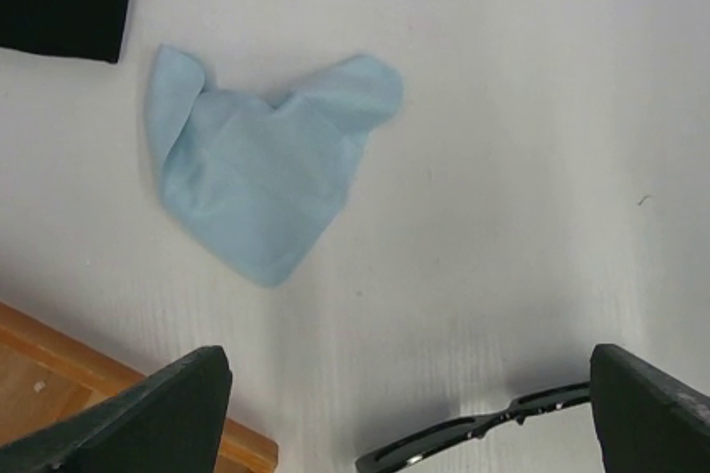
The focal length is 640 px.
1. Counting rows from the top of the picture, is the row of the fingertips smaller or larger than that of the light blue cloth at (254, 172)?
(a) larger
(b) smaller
(a) larger
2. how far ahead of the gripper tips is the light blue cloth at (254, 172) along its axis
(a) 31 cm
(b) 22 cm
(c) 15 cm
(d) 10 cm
(c) 15 cm
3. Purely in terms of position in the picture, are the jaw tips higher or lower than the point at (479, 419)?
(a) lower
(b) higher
(b) higher
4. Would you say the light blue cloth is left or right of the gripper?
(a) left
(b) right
(a) left
